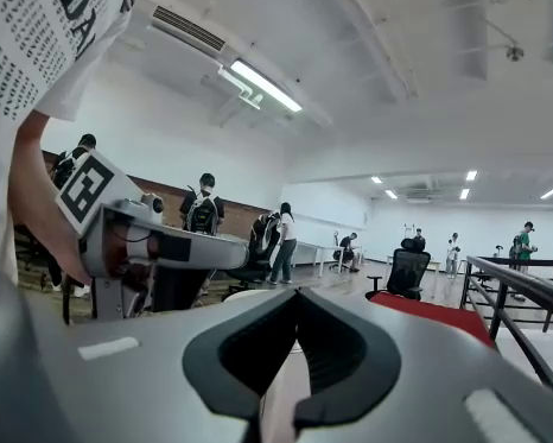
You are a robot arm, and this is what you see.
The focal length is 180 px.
I want to know how far the spot at 273,194 is from the camera. Answer in metres. Round it. approximately 3.8 metres
Determine whether the spot at 433,157 is positioned at a distance of less than 0.7 metres from the camera. no
Camera distance of the spot at 279,43, in metres? Round it. approximately 1.6 metres
The spot at 362,279: less than 3 metres from camera? no
How far from the camera would you say the spot at 400,181 is, in metres? Round it. approximately 4.0 metres
